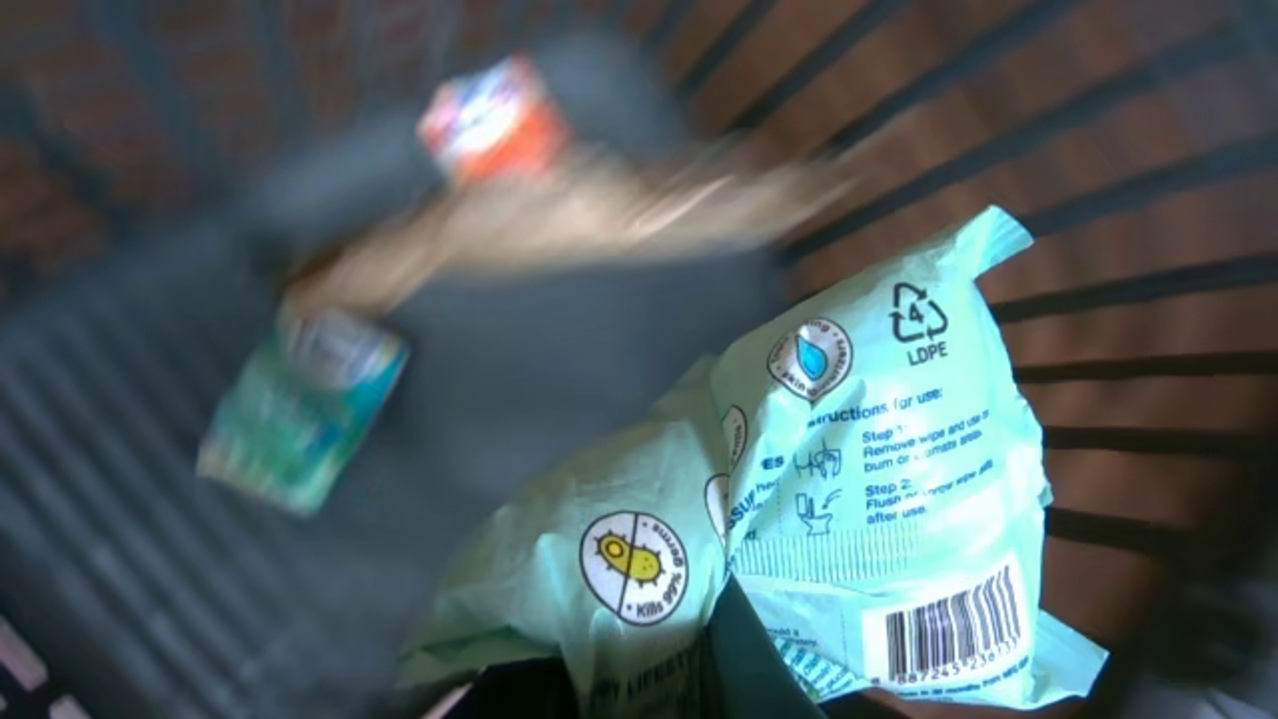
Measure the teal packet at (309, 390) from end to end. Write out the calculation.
Physical size ≈ 8.8 cm
Edges: (252, 491), (351, 316)
Size in the image = sqrt((351 - 252)^2 + (491 - 316)^2) = 201 px
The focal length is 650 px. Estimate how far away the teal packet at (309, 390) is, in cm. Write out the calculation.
Distance from the camera = focal length * physical size / size in the image = 650 * 8.8 / 201 = 28.5 cm
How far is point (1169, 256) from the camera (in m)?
0.222
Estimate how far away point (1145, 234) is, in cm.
22.4
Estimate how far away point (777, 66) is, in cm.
29.6
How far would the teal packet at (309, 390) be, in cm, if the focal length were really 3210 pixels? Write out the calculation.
Distance from the camera = focal length * physical size / size in the image = 3210 * 8.8 / 201 = 140.5 cm
